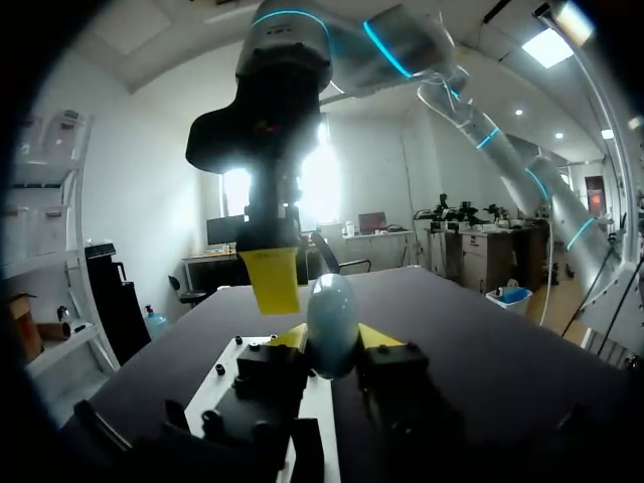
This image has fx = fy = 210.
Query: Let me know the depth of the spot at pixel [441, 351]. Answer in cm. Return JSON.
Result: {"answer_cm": 22.4}
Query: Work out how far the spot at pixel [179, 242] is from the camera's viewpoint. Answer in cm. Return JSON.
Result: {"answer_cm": 199.0}
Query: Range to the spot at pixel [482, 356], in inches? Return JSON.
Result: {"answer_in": 7.3}
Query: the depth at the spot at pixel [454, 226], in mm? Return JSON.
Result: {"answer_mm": 1771}
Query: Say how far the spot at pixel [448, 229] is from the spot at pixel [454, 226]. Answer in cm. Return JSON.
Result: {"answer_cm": 9.5}
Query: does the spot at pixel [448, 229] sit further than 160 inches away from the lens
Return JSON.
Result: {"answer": false}
